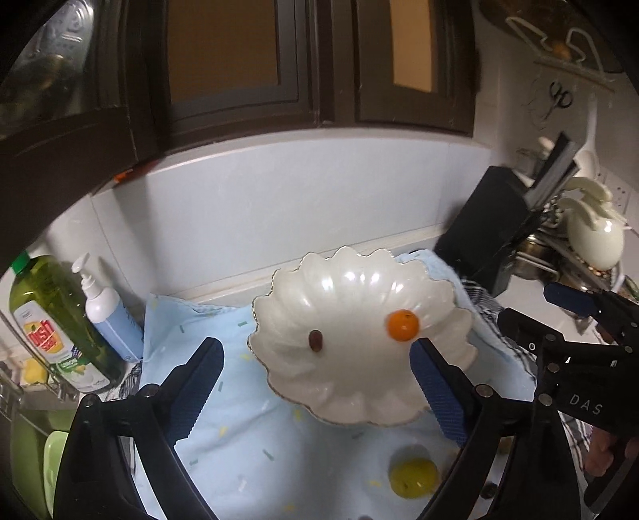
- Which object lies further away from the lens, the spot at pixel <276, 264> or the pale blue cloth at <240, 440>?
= spot at pixel <276, 264>
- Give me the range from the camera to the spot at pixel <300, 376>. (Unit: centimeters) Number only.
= 27.9
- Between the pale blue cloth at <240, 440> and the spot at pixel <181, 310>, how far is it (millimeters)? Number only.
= 214
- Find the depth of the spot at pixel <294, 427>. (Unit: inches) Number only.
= 9.5
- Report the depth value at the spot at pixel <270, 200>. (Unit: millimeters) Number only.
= 324
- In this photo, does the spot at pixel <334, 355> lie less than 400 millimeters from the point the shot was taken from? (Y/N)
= Y
